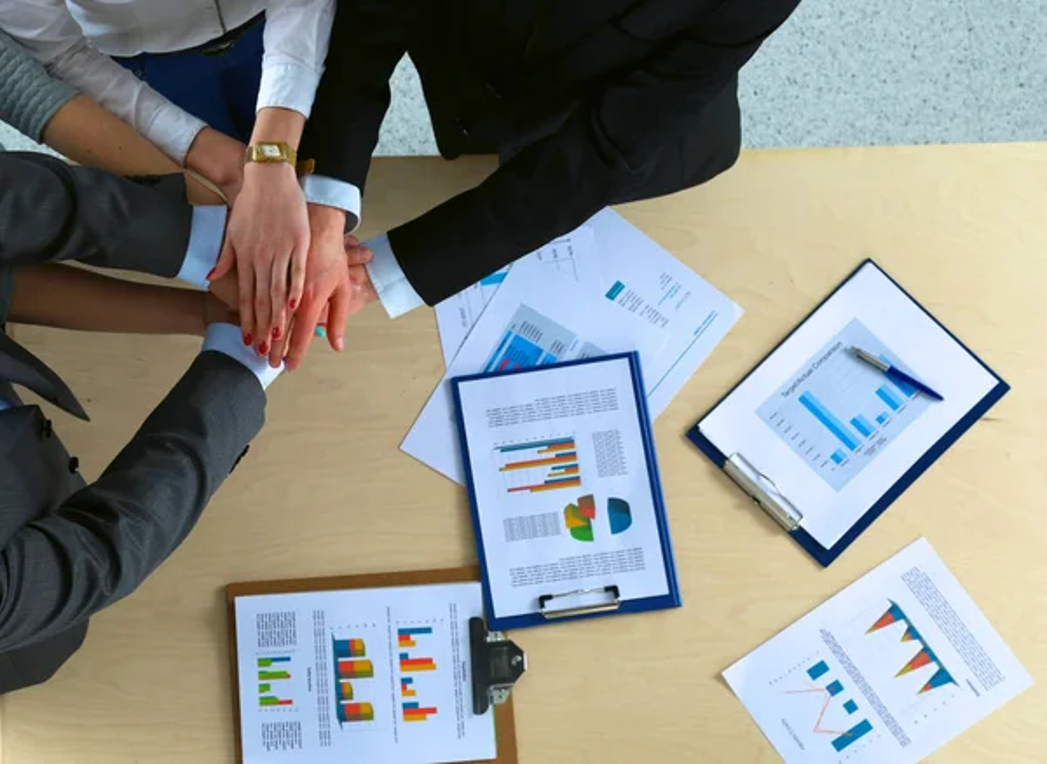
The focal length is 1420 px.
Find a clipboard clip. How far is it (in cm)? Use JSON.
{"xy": [492, 665], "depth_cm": 165.8}
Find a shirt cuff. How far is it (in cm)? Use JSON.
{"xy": [390, 279], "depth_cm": 164.2}
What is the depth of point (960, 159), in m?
1.790
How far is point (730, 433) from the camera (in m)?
1.727
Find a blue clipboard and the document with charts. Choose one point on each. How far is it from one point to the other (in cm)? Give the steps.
Blue clipboard: pixel (908, 477), depth ≈ 172.1 cm
Document with charts: pixel (566, 487), depth ≈ 169.9 cm
Gap in the image plane ≈ 41.4 cm
Depth gap = 172.1 - 169.9 = 2.2 cm
Total distance = sqrt(gap in the image plane^2 + depth gap^2) = sqrt(41.4^2 + 2.2^2) = 41.5 cm
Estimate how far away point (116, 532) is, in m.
1.443
